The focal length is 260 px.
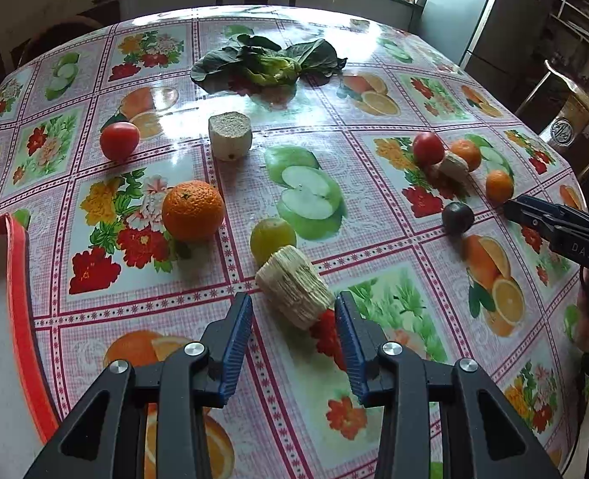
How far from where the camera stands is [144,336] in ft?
0.39

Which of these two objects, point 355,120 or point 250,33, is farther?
point 250,33

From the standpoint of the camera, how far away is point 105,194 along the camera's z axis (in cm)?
15.7

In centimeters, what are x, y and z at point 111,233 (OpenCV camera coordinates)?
(-12.1, -0.3, 14.4)

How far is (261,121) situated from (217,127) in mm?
63

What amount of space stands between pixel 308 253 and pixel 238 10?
39.6 cm

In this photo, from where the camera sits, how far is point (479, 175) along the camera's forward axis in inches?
9.25

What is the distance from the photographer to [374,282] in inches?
6.10

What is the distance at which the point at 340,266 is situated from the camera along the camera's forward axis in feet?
0.52

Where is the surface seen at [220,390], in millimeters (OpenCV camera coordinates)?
(-22, 46, 68)

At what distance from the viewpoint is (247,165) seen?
18.7cm

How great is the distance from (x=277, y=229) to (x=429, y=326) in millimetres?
113

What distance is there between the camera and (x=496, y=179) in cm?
20.5

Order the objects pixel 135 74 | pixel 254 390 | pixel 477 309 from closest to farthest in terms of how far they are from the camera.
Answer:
pixel 254 390 < pixel 477 309 < pixel 135 74

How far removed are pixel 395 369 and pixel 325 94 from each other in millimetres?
268

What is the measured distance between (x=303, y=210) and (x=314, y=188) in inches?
0.87

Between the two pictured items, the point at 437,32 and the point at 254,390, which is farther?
the point at 437,32

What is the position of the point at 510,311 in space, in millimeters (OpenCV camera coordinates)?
(180, 61, 157)

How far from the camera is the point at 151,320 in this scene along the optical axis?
0.12 meters

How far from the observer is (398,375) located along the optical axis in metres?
0.07

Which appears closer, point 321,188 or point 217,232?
point 217,232

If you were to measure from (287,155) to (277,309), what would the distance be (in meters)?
0.12

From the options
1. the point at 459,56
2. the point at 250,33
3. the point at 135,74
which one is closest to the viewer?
the point at 135,74
